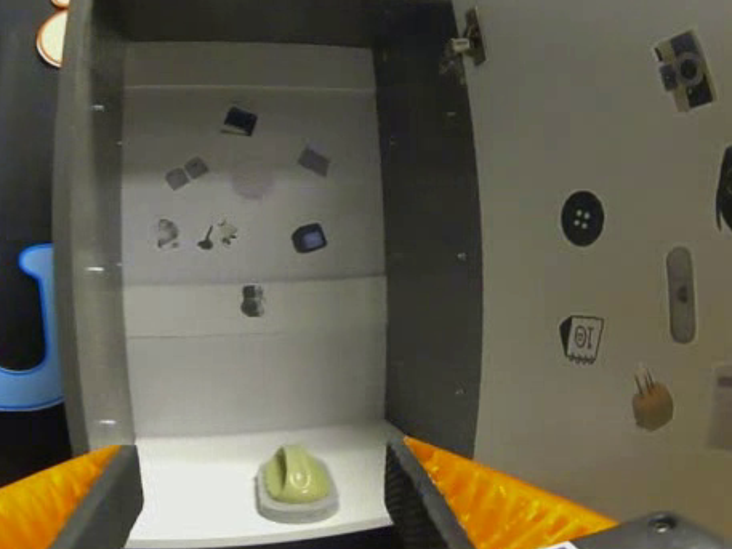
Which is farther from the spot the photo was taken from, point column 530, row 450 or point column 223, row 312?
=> Point column 223, row 312.
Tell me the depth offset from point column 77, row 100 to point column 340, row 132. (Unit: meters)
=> 0.409 meters.
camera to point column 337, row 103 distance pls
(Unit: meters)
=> 0.725 meters.
